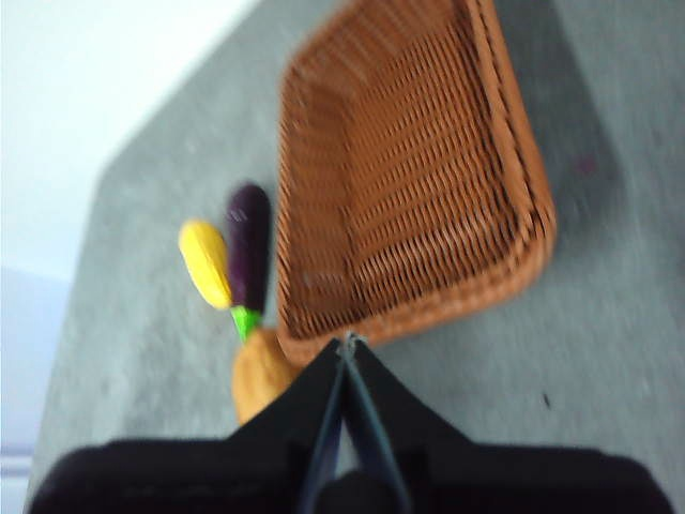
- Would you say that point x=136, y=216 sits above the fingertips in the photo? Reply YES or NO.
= YES
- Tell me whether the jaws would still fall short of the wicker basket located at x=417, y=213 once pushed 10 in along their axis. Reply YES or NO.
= NO
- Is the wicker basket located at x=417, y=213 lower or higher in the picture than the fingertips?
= higher
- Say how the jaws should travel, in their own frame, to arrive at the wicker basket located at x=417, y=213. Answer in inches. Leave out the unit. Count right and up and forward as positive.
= [1.9, -0.9, 8.2]
